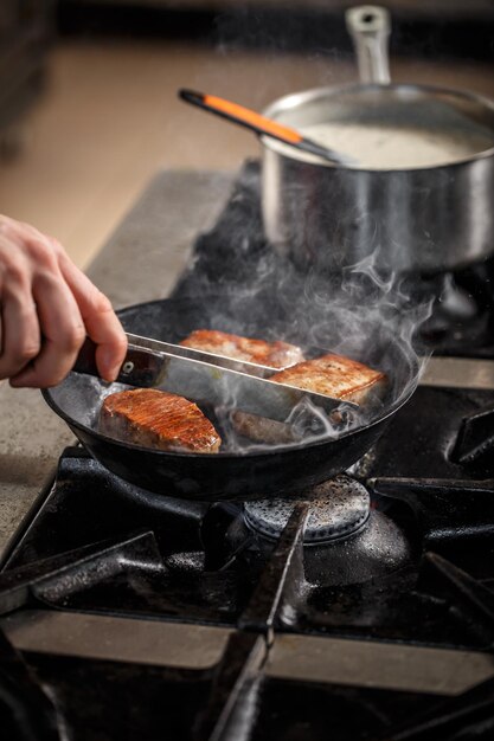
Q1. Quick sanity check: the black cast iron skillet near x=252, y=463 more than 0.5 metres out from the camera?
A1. Yes.

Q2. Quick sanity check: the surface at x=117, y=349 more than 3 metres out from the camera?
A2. No.

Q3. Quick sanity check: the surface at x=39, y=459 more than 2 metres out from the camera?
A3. No.

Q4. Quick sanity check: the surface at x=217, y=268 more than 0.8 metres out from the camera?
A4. Yes.

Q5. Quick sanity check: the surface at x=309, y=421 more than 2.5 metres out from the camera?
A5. No.

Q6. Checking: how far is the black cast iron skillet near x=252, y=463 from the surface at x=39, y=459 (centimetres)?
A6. 23.0 centimetres.

